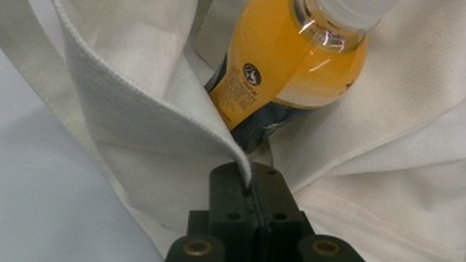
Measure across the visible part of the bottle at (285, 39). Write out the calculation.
True size ~ 5.6 cm
Edge pixels: (243, 15), (354, 79)
Size in the image = sqrt((354 - 243)**2 + (79 - 15)**2) = 128 px
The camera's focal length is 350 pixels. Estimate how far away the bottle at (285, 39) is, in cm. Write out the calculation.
Distance from the camera = focal length * true size / size in the image = 350 * 5.6 / 128 = 15.3 cm
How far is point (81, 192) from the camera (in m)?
0.22
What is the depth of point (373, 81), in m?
0.19
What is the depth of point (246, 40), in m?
0.15
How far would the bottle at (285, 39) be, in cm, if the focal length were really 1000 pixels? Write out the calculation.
Distance from the camera = focal length * true size / size in the image = 1000 * 5.6 / 128 = 43.8 cm
